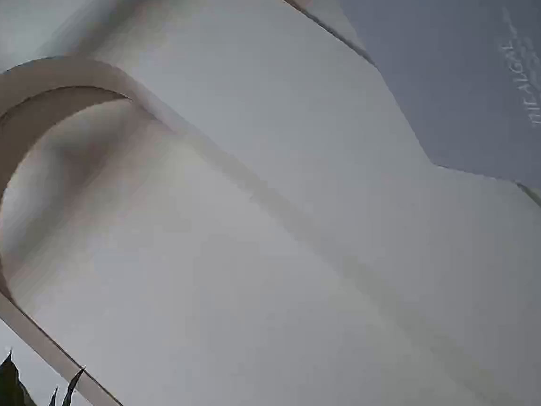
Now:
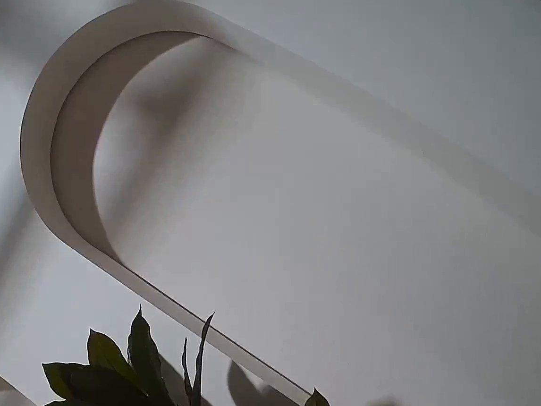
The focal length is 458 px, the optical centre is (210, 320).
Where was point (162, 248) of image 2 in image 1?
[55, 293]
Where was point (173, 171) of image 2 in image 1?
[79, 220]
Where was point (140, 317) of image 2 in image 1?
[9, 361]
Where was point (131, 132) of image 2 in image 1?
[45, 176]
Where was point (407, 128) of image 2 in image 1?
[297, 220]
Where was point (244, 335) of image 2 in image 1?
[121, 391]
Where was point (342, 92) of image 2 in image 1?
[245, 177]
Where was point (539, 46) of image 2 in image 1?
[430, 163]
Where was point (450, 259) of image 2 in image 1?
[323, 345]
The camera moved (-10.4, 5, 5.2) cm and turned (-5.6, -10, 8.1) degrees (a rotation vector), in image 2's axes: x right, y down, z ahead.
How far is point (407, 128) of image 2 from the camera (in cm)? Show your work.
In image 1: (297, 220)
Lens distortion: too large to triangulate
Estimated depth ≈ 120.2 cm
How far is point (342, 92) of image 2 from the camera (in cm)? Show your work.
In image 1: (245, 177)
Lens distortion: too large to triangulate
Estimated depth ≈ 123.7 cm
